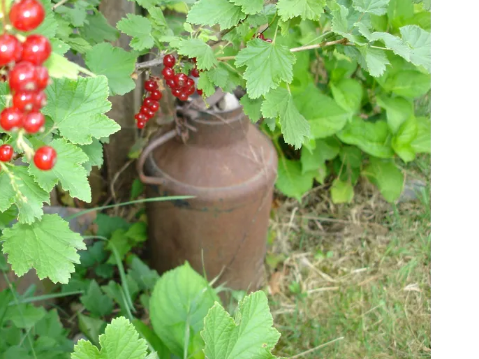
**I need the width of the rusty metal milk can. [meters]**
approximately 0.3 metres

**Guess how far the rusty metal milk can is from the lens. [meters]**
approximately 1.7 metres

